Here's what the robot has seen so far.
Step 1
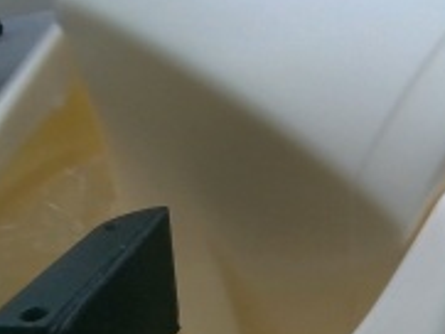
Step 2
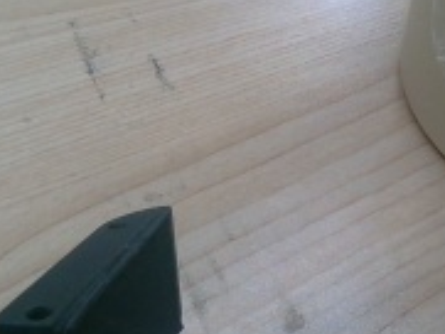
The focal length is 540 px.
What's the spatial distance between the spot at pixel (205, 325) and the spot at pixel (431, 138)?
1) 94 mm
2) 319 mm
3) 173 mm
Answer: 1
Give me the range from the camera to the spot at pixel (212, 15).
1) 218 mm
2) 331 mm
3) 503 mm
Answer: 1
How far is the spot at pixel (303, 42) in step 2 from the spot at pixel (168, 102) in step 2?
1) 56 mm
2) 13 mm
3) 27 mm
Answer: 1
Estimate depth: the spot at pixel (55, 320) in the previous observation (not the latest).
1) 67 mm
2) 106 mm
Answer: 1
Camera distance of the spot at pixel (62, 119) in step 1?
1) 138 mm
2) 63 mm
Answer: 1
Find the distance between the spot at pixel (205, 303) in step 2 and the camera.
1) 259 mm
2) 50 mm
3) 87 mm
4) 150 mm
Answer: 4
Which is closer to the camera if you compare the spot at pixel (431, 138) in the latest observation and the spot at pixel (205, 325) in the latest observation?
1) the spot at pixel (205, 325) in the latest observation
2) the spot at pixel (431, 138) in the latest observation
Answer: 1
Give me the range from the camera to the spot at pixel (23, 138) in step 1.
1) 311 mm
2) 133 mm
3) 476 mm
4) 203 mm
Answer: 2
